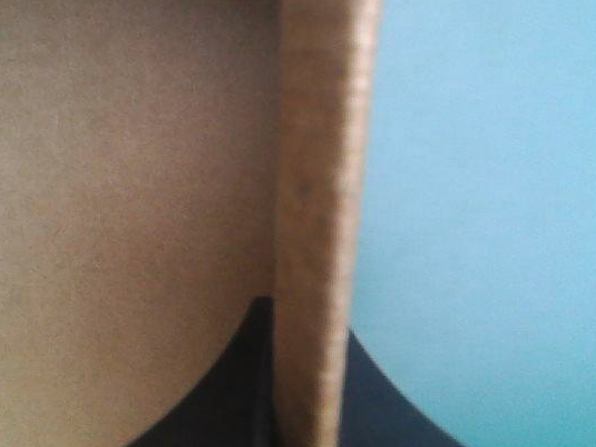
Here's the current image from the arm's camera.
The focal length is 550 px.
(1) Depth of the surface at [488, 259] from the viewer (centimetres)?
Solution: Approximately 22.3 centimetres.
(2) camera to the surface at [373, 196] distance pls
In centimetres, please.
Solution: Approximately 21.7 centimetres.
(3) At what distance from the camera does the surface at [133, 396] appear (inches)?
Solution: Approximately 8.0 inches.
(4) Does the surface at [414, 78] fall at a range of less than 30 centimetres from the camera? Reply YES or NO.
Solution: YES.
